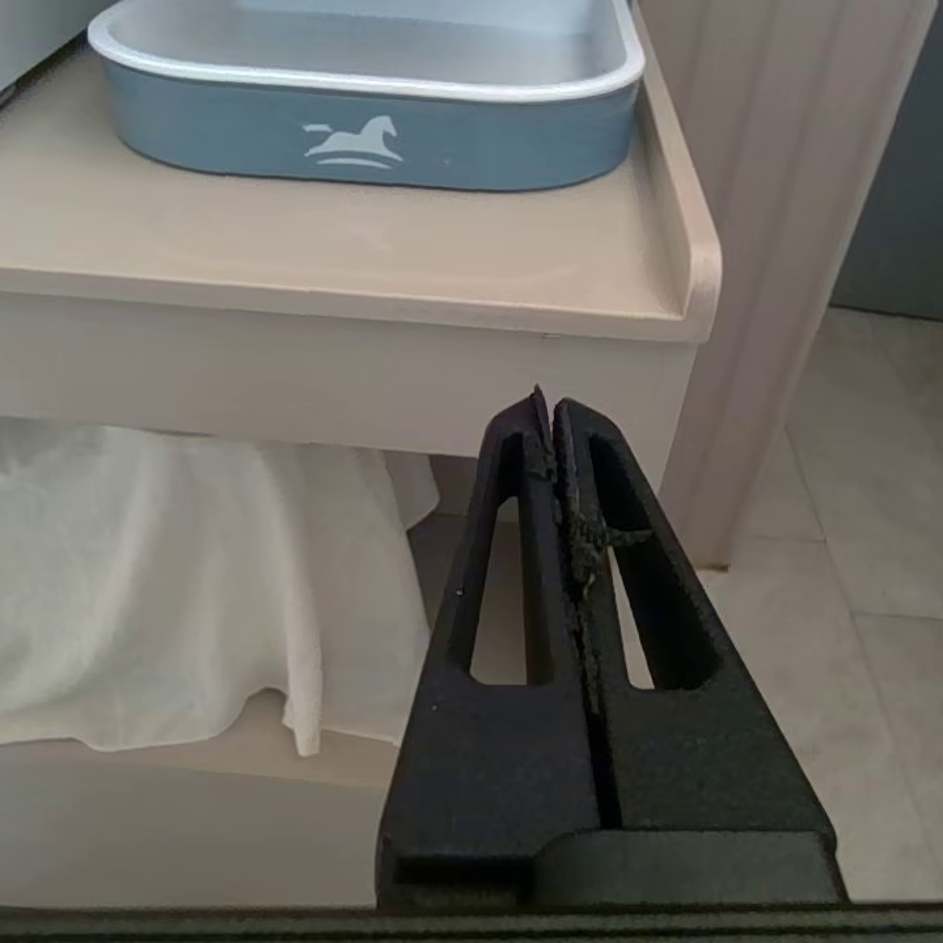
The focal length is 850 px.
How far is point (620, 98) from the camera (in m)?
0.497
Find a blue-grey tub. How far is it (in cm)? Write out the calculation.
Location: (415, 93)
Opposite edges: (113, 95), (637, 95)
Size in pixels = 637 - 113 = 524 px
Actual size ≈ 30.4 cm
Distance = focal length * actual size / size in pixels = 850 * 30.4 / 524 = 49.3 cm
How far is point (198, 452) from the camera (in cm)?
60.7
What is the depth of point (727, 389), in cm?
121.9
